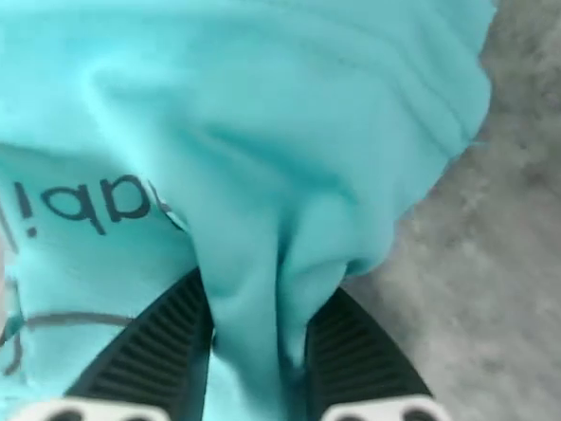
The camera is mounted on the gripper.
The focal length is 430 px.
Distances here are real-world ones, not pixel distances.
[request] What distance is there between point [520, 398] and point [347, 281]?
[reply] approx. 74 millimeters
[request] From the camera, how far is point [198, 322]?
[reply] approx. 105 millimeters
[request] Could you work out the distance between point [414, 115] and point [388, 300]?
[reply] approx. 60 millimeters
